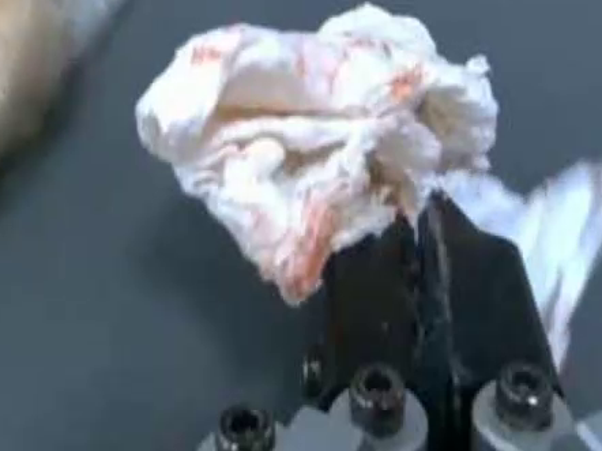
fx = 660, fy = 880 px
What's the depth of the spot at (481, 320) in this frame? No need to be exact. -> about 10cm
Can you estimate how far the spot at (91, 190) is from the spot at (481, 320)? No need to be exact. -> about 8cm
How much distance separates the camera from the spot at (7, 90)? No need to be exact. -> about 13cm
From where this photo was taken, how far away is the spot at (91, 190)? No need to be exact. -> about 14cm
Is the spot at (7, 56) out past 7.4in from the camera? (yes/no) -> no
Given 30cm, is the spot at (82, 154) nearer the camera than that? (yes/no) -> yes
